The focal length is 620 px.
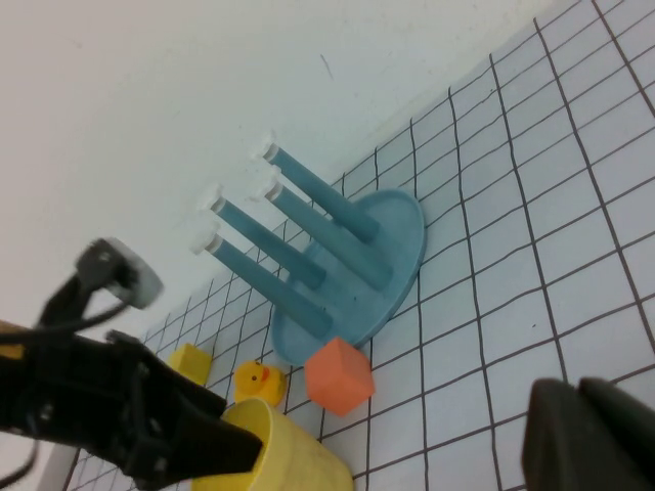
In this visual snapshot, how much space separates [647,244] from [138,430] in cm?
28.7

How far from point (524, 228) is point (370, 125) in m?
0.24

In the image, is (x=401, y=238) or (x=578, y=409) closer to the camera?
(x=578, y=409)

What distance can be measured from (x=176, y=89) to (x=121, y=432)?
0.35m

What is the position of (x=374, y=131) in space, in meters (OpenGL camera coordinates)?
(0.054, 0.120, -0.608)

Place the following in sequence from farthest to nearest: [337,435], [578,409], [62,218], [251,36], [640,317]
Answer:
[62,218] > [251,36] > [337,435] > [640,317] > [578,409]

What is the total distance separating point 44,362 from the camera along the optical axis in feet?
1.05

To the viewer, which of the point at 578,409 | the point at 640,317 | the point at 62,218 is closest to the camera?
the point at 578,409

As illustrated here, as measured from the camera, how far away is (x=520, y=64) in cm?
51.2

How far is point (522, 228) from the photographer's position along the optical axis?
1.338ft

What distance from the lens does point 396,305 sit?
455 mm

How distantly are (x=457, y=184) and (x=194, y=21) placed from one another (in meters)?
0.27

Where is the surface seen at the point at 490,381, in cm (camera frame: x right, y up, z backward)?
(9.9, -7.4, -36.0)

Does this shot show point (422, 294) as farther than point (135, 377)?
Yes

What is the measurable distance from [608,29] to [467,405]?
298mm

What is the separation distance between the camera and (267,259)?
653 millimetres

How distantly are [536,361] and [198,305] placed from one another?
19.91 inches

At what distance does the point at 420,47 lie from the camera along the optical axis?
55.2 centimetres

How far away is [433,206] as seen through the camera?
1.615 feet

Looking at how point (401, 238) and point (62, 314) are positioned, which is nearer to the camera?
point (62, 314)

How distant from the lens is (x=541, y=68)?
1.601 ft

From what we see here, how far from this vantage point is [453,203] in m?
0.48

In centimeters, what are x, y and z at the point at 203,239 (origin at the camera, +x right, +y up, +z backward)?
(-8.4, 0.9, -45.0)
